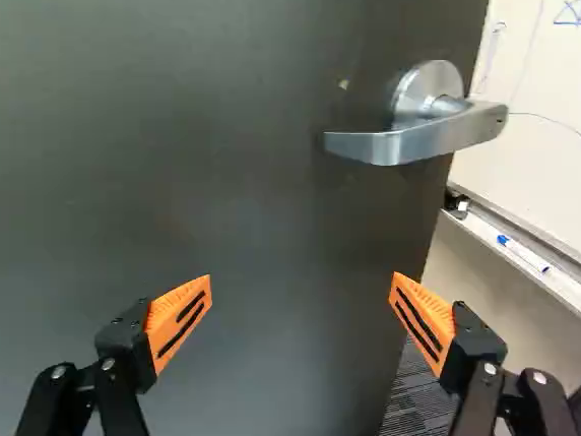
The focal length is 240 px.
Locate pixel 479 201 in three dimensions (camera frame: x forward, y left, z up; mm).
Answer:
(645, -514, 44)

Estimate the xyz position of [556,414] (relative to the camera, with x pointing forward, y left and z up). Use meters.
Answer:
(0.079, -0.097, -0.071)

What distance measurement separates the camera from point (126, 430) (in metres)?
0.079

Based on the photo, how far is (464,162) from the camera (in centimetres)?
70.2

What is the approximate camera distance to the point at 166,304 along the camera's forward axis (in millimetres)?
138

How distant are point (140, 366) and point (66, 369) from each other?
3.0 centimetres

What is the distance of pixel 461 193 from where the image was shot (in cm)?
69.3

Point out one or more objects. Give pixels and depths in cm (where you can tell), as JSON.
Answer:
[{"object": "marker tray", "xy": [529, 250], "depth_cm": 54.7}, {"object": "dark door", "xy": [185, 152]}, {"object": "whiteboard", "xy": [550, 83]}]

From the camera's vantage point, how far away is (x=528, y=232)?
1.839ft

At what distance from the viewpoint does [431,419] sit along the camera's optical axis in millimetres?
800

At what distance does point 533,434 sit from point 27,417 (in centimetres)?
18.7

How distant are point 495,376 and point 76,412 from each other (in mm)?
178

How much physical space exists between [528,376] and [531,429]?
0.020m

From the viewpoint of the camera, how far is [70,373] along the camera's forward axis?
0.102 m

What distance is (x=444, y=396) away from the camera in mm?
857
